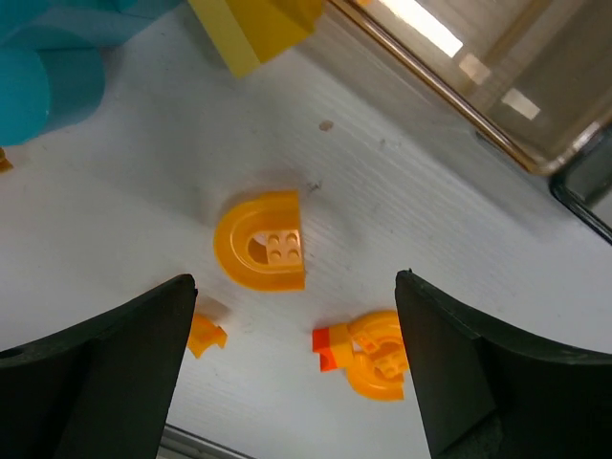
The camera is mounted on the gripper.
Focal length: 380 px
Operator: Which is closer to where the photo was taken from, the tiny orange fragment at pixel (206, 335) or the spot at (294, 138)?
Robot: the spot at (294, 138)
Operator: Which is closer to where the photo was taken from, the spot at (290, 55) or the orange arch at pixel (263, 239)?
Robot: the spot at (290, 55)
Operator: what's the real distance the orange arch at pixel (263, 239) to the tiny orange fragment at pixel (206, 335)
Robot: 5.7 centimeters
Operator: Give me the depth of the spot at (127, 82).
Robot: 14.5 centimeters
